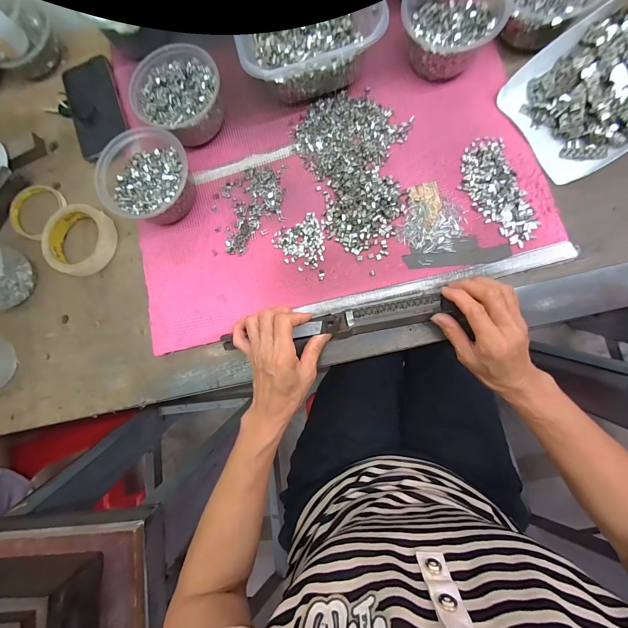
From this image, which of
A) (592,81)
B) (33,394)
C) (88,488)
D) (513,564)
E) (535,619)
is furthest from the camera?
(88,488)

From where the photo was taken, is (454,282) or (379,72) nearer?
(454,282)

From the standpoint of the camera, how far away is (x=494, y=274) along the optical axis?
0.349 metres

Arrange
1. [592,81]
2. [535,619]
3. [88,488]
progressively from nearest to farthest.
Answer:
[535,619] < [592,81] < [88,488]

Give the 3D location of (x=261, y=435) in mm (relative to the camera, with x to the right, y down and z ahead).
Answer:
(-58, 133, 322)

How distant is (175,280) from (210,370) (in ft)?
0.422

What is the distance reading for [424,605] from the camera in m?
0.205

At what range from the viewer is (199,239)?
0.397 meters

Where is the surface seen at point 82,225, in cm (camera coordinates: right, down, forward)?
(-34.7, -13.2, 43.9)

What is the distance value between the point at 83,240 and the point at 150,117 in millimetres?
210

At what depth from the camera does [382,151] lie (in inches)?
15.01

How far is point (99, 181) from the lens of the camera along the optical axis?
1.171 feet

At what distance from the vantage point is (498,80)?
1.223 ft

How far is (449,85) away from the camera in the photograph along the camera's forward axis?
1.252 ft

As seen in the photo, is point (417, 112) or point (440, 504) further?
point (417, 112)

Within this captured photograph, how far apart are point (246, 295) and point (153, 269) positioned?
0.449 feet

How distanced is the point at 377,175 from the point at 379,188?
0.024 metres

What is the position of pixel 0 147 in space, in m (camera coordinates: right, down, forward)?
(-0.472, -0.251, 0.441)

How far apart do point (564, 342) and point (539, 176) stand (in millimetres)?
900

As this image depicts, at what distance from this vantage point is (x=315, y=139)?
0.392m

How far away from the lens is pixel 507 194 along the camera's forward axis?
1.154ft

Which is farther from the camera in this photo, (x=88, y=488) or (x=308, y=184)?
(x=88, y=488)

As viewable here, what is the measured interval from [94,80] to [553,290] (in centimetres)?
79.8
